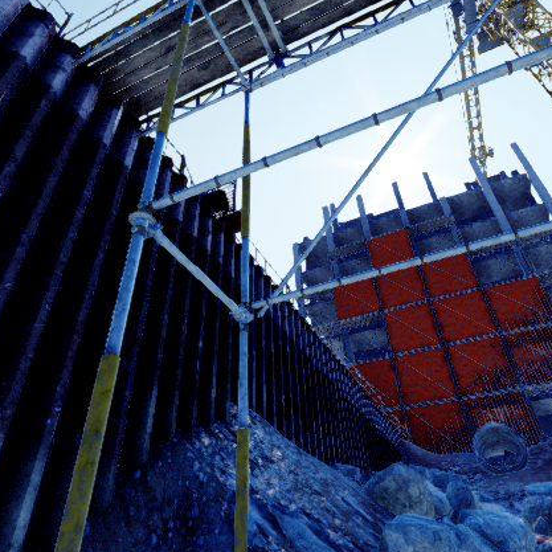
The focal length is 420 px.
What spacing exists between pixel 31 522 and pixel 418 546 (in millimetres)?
3731

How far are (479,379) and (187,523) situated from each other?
3070 centimetres

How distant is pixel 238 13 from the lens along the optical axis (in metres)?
5.91

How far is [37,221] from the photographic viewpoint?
4726 millimetres

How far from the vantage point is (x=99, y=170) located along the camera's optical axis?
19.8 ft

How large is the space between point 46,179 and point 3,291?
62.7 inches

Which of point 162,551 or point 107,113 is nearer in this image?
point 162,551

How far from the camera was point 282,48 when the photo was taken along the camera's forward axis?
20.6 feet

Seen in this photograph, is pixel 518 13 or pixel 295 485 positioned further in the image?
pixel 518 13

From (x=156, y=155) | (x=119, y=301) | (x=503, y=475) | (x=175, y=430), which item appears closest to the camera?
(x=119, y=301)

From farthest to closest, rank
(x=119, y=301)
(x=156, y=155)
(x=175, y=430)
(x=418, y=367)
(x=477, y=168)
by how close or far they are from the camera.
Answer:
(x=477, y=168) → (x=418, y=367) → (x=175, y=430) → (x=156, y=155) → (x=119, y=301)

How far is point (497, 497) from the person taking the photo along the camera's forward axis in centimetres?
1629

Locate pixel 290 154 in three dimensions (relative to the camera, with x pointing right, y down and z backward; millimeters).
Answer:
(86, -753, -2535)

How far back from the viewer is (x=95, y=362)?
16.8 feet

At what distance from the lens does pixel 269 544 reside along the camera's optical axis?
15.5ft

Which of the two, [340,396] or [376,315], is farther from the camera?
[376,315]

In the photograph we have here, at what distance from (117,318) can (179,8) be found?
5366 millimetres

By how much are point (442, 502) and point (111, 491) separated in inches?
310

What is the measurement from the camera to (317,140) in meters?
2.47

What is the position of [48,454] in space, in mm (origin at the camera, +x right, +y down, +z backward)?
(-2259, 1743, -4300)

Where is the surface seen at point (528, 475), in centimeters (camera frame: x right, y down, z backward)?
(1015, 793, -1822)

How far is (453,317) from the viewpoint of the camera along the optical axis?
34130 mm

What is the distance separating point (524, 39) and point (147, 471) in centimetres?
3843
